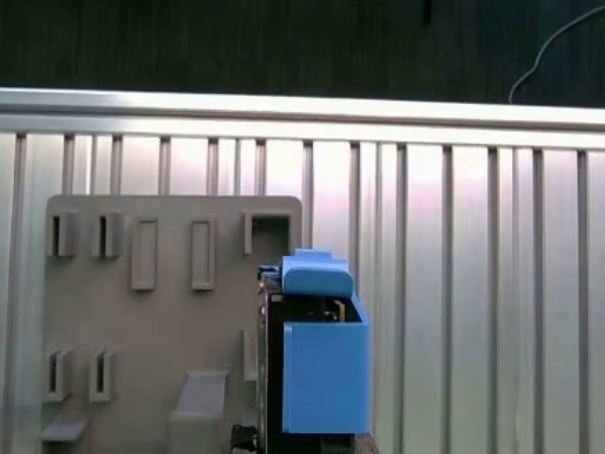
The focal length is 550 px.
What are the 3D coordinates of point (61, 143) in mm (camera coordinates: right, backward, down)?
(-198, -436, -69)

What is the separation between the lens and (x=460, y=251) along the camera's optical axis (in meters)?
0.47

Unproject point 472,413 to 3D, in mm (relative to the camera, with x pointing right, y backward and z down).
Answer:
(142, -467, 155)

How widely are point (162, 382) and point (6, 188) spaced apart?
0.663 feet

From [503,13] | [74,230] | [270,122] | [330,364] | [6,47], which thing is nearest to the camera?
[330,364]

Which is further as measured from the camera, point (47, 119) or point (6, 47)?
point (6, 47)

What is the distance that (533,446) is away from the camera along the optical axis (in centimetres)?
47.1

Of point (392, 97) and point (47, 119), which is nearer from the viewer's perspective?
point (47, 119)

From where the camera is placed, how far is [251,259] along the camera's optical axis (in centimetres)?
44.2

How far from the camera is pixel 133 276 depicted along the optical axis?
1.388 feet

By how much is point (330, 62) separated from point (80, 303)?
99.6 cm

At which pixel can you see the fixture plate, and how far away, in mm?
(173, 321), 433 mm

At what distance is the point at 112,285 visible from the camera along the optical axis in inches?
16.89

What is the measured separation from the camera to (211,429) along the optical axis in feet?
0.99

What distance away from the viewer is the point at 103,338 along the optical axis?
16.82 inches

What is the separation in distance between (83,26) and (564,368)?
3.931 ft

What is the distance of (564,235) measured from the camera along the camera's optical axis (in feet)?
1.58

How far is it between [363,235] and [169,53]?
37.55 inches
